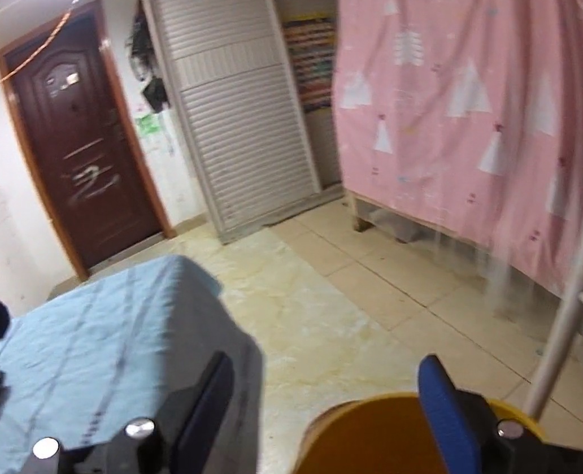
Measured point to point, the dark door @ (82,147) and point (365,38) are eighty-five inches apart.
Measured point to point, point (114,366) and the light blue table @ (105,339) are two inches apart.
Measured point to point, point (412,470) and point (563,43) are forty-two inches apart.
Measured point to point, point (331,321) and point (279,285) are sixteen inches apart.
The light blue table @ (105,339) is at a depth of eleven inches.
